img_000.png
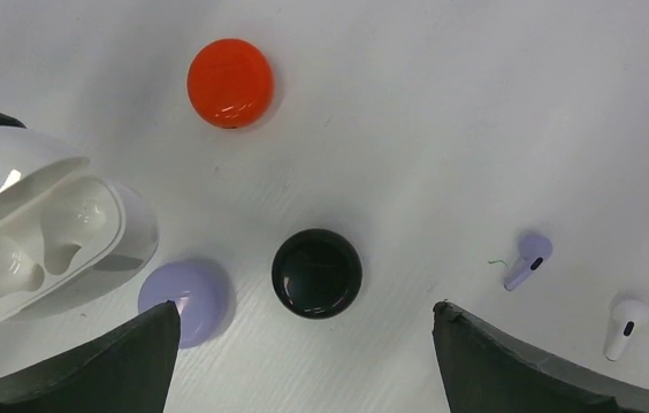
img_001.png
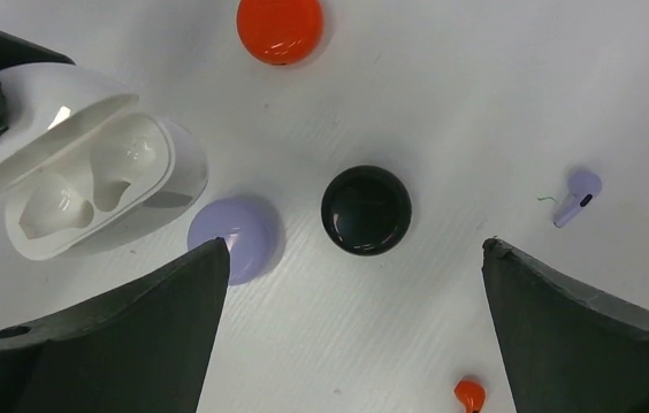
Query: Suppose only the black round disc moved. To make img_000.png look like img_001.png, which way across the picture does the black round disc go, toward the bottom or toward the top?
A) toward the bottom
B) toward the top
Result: B) toward the top
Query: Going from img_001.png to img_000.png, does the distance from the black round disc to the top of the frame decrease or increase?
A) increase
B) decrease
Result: A) increase
